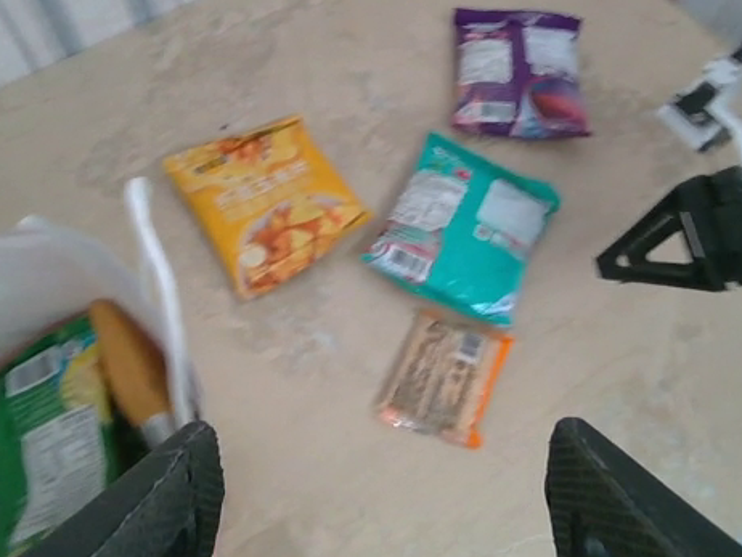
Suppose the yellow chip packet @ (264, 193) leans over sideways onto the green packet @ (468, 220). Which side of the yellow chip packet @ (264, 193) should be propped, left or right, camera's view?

Right

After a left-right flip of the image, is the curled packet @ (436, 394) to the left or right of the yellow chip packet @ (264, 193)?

Left

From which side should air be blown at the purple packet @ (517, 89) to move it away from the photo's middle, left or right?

Left

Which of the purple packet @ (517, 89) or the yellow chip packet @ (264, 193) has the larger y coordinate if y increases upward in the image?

The purple packet

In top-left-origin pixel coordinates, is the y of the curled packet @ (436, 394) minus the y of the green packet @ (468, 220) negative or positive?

Positive

